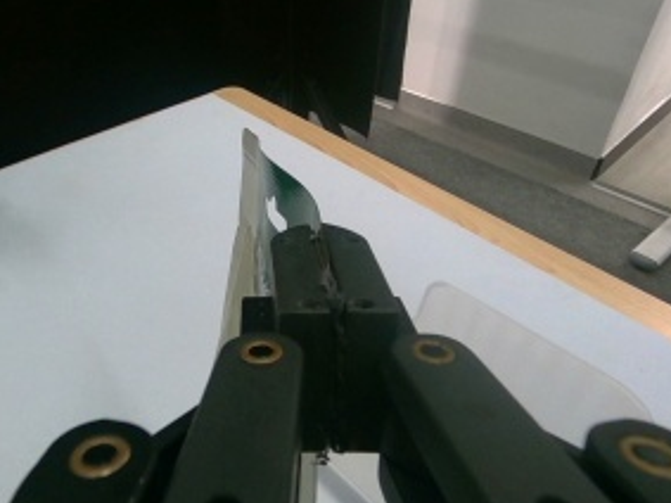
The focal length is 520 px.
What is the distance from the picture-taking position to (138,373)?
357mm

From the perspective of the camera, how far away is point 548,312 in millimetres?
428

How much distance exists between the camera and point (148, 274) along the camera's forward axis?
16.95 inches

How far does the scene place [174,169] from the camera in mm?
552

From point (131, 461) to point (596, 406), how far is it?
0.277m

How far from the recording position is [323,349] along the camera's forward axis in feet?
0.269

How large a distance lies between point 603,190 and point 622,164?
18.3cm

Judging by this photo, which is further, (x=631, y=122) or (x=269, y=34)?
(x=631, y=122)

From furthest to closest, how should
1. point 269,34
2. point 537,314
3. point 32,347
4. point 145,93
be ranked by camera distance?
point 269,34
point 145,93
point 537,314
point 32,347

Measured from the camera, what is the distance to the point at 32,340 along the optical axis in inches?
14.63

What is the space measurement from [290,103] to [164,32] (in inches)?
19.89

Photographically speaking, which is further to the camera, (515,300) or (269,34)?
(269,34)

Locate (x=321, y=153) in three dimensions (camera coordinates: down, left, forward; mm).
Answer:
(-112, 18, 586)

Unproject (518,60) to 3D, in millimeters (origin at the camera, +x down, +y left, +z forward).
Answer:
(-600, -565, 1679)

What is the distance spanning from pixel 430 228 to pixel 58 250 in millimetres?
344

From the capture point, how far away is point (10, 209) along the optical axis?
19.23 inches

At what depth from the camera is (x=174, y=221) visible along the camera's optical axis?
1.590 ft

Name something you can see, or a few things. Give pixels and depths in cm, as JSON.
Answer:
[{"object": "tray", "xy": [532, 359], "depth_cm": 29.2}]
